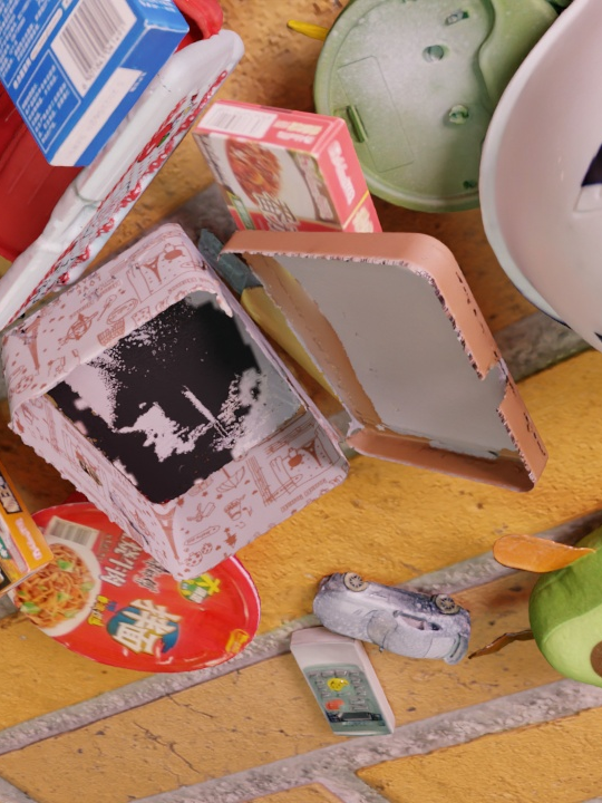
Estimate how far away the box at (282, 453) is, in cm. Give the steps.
Edges: (9, 426), (537, 429)
True span ≈ 29.0 cm
Span in the image = sqrt((537 - 9)^2 + (429 - 426)^2) = 528 px
Focal length ≈ 1020 px
Distance = focal length * true span / span in the image = 1020 * 29.0 / 528 = 56.0 cm
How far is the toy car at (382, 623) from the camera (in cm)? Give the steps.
Edges: (313, 598), (470, 636)
True span ≈ 12.2 cm
Span in the image = sqrt((470 - 313)^2 + (636 - 598)^2) = 162 px
Distance = focal length * true span / span in the image = 1020 * 12.2 / 162 = 76.8 cm
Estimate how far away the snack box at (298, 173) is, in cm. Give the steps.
Edges: (195, 126), (381, 230)
True span ≈ 10.9 cm
Span in the image = sqrt((381 - 195)^2 + (230 - 126)^2) = 213 px
Distance = focal length * true span / span in the image = 1020 * 10.9 / 213 = 52.2 cm
